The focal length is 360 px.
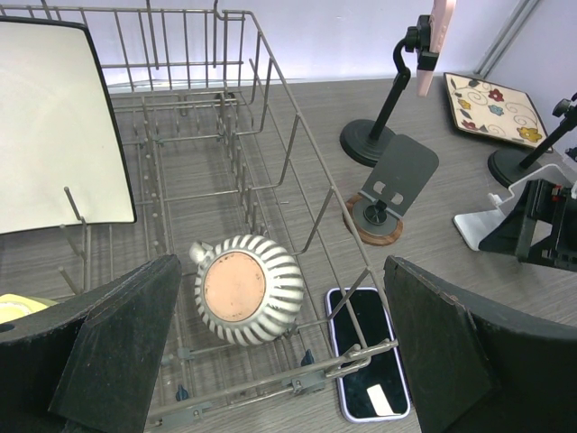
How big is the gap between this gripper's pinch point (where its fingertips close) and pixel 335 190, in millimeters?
196

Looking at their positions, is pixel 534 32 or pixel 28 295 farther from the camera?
pixel 534 32

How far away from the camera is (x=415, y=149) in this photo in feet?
1.438

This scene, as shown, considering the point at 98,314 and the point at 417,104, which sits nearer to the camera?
the point at 98,314

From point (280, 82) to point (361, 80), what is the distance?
18.0 cm

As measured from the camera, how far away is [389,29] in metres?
0.739

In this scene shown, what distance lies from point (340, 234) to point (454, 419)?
1.395 feet

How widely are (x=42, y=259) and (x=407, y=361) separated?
432 millimetres

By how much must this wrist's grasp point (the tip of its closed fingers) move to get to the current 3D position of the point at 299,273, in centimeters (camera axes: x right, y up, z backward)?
(1.3, -3.2, -17.4)

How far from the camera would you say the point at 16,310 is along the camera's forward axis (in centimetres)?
23.5

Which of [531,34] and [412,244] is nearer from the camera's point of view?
[412,244]

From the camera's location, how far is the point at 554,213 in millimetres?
436

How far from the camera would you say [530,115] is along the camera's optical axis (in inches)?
30.28

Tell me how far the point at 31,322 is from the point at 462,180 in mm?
668

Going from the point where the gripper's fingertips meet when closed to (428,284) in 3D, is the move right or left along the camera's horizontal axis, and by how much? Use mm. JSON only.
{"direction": "right", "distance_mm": 45}

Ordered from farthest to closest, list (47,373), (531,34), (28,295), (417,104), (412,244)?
(531,34) → (417,104) → (412,244) → (28,295) → (47,373)

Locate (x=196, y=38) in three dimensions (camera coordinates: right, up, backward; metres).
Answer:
(-0.159, 0.311, -0.606)

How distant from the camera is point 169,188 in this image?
496mm

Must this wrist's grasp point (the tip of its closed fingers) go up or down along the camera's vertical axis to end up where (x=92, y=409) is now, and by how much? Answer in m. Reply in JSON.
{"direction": "down", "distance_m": 0.026}

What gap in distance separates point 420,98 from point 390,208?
1.314 ft

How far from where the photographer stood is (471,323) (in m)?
0.080

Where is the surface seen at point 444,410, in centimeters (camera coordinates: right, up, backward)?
(4.1, -5.1, -9.4)

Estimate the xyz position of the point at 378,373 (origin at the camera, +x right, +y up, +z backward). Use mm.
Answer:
(99, -173, -394)

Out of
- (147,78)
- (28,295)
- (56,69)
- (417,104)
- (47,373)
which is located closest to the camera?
(47,373)

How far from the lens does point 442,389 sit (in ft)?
0.310

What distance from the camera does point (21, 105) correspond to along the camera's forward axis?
29.0 cm

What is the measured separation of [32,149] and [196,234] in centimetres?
20.3
